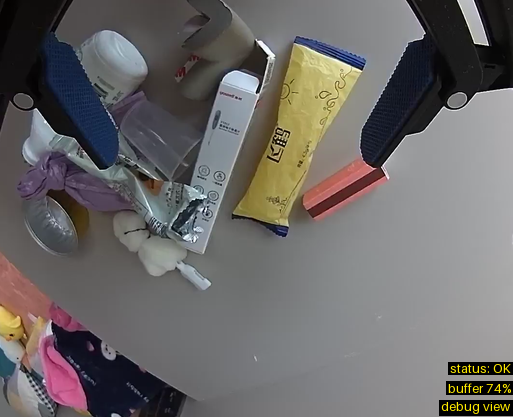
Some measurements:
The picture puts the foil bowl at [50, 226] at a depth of 288 mm.
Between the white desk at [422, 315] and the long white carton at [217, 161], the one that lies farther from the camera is the white desk.
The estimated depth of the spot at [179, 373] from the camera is 417 mm.
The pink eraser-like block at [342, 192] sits 212 mm from the camera.
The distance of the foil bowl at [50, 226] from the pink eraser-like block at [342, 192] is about 313 mm.
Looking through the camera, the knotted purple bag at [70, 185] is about 211 mm away.
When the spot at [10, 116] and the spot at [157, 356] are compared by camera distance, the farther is the spot at [157, 356].
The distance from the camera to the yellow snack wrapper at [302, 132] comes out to 193 mm.
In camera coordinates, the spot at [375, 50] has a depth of 173 mm.
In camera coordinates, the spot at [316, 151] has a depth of 217 mm.
